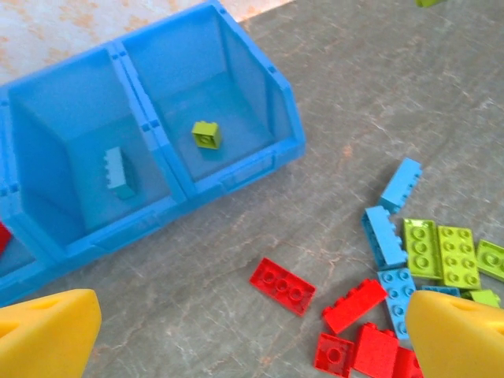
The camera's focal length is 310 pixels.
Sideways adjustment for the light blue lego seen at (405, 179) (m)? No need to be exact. 0.17m to the right
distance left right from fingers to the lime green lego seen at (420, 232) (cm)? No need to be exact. 19cm to the right
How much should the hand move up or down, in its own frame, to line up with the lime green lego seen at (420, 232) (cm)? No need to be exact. 12cm down
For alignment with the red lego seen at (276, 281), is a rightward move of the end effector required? Yep
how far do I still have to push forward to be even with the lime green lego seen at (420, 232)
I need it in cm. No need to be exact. 22cm
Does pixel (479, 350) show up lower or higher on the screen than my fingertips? Lower
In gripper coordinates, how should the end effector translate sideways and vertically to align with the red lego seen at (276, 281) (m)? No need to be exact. 0.03m to the right and 0.16m down
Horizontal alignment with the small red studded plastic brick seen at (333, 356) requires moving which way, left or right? Right
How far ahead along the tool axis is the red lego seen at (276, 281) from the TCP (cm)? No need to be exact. 18cm
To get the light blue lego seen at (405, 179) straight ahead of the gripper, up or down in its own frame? Down
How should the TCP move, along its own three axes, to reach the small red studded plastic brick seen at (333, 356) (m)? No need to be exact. 0.08m to the right, 0.19m down and 0.12m forward
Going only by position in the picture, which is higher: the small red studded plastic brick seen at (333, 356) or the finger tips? The finger tips
